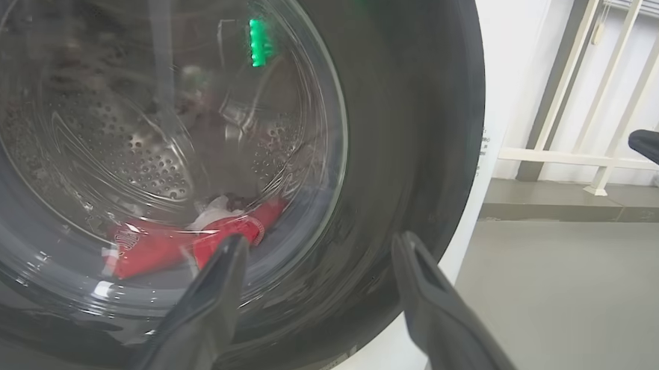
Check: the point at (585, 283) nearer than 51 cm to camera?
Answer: No
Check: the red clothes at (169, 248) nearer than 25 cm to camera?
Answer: No
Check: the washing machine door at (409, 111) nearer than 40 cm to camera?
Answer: Yes
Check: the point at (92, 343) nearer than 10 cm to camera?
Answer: No
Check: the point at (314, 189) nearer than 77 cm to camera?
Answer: Yes
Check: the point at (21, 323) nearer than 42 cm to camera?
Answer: Yes
